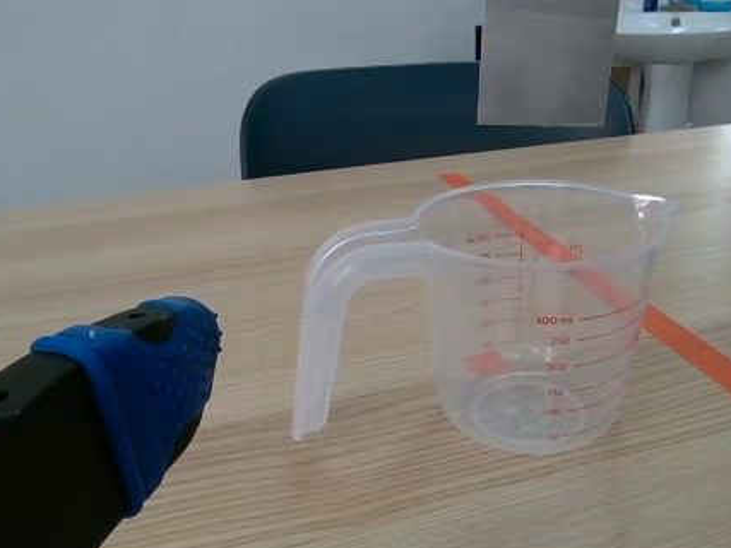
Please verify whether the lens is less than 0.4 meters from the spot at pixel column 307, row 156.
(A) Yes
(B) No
B
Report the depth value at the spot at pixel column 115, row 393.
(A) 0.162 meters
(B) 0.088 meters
B
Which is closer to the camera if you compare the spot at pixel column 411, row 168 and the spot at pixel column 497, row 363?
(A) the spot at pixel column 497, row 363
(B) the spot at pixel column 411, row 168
A
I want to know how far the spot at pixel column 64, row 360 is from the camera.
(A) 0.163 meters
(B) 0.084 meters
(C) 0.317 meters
B
